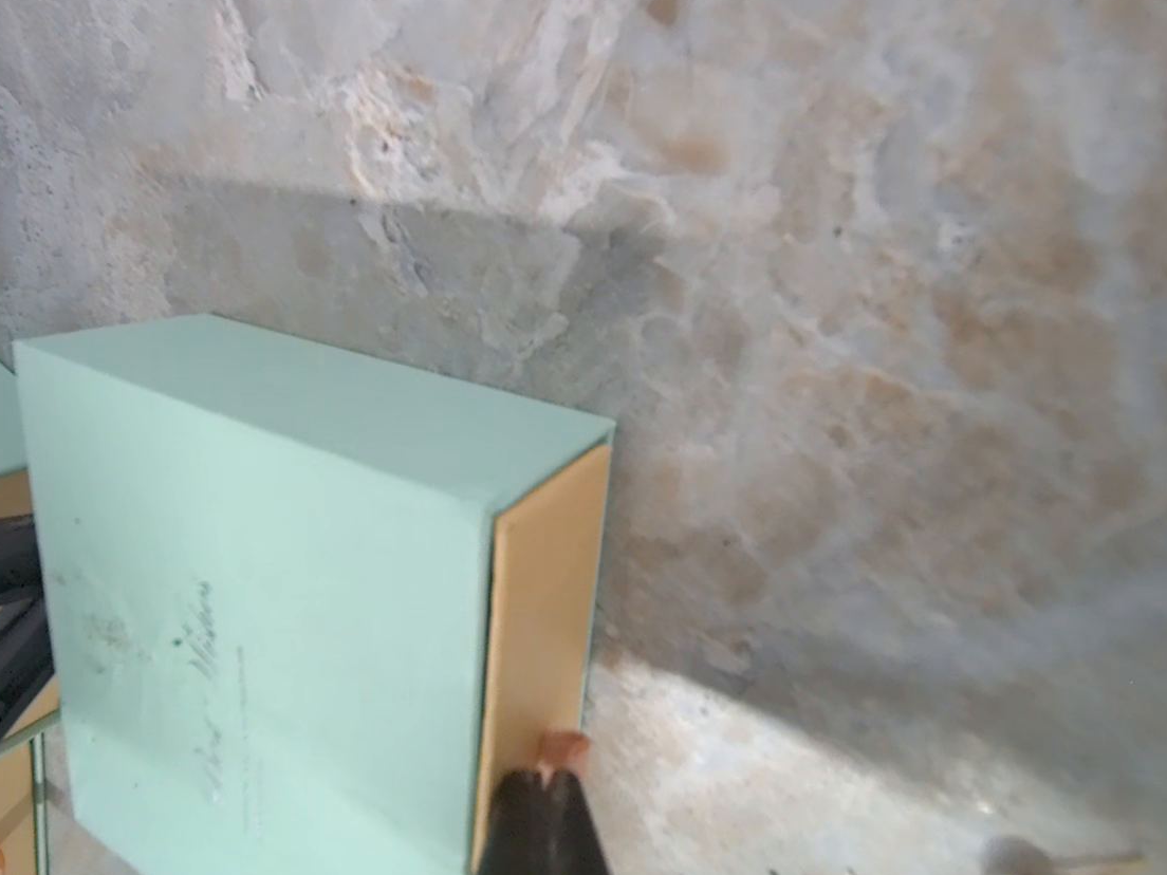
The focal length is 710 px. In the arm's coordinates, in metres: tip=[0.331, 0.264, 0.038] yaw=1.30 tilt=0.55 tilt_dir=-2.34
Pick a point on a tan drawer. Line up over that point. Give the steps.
Tan drawer: pixel (540, 609)
Spot straight below the gripper: (627, 711)
Error right in the picture ≈ -0.003 m
Error up in the picture ≈ 0.026 m
Picture right, in the arm's axes = (cos(yaw), sin(yaw)) = (cos(1.30), sin(1.30)) = (0.267, 0.964)
Picture up, in the arm's axes = (-sin(yaw), cos(yaw)) = (-0.964, 0.267)
Move = error right · picture right + error up · picture up = -0.003 · (0.267, 0.964) + 0.026 · (-0.964, 0.267) = (-0.026, 0.004) m
Target = tip + move = (0.331, 0.264) + (-0.026, 0.004) = (0.305, 0.268) m
Distance to move = √((-0.026)² + 0.004²) = 0.026 m
Already lined up (within 0.02 m)? 0.026 ≥ 0.02, so no
